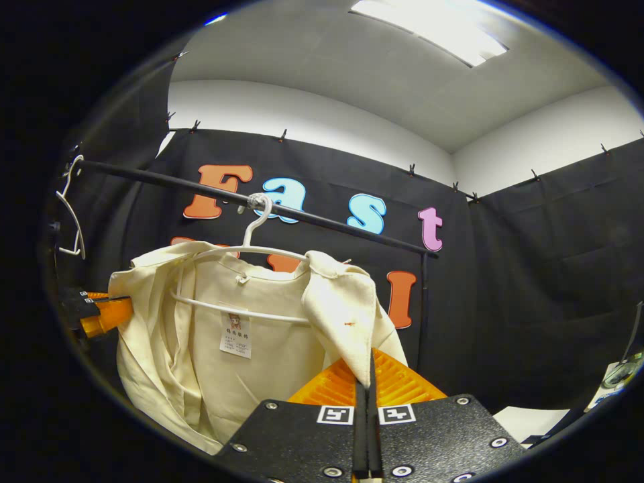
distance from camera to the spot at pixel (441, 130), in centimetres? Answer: Approximately 214.8 centimetres.
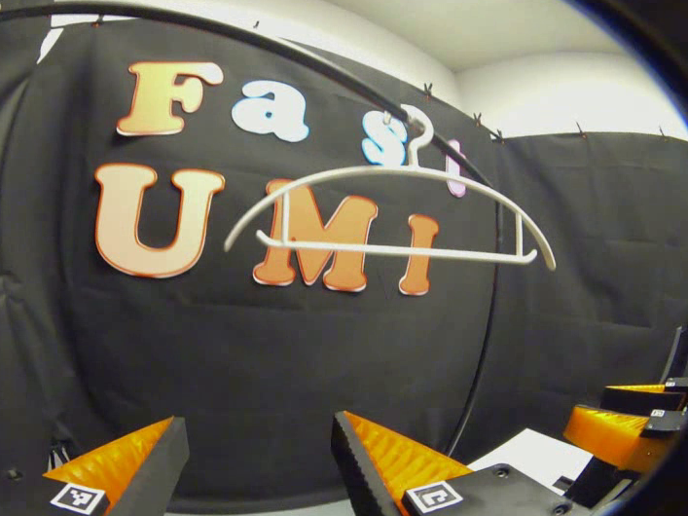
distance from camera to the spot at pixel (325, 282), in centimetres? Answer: Approximately 85.3 centimetres.
